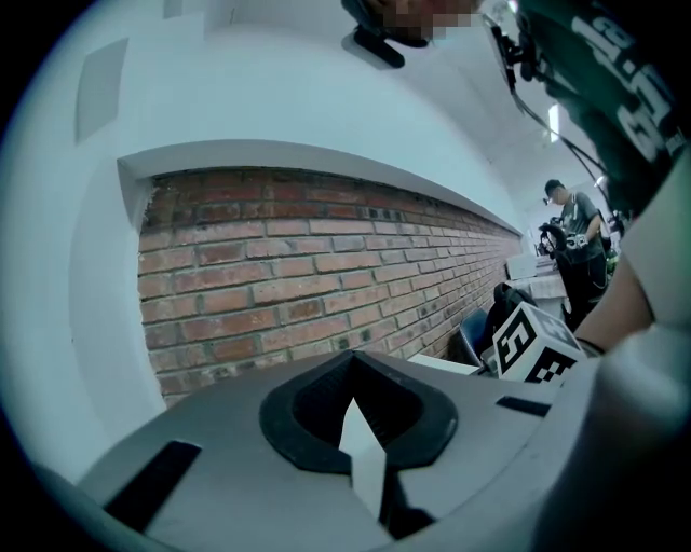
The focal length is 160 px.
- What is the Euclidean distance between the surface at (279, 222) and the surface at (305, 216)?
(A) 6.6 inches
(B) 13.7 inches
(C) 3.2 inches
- (C)
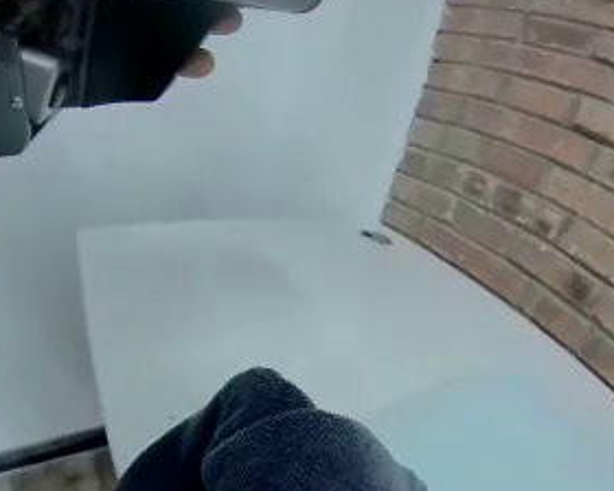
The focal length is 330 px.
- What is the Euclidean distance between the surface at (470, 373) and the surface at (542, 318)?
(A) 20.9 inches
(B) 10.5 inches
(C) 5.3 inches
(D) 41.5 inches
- (B)
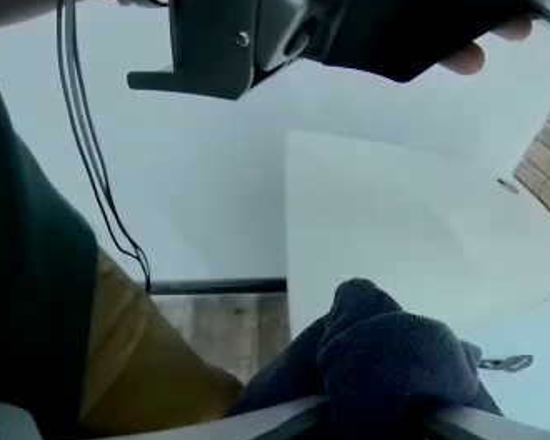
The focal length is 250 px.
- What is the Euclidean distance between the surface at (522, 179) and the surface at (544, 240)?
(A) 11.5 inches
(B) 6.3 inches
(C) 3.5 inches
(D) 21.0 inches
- (A)
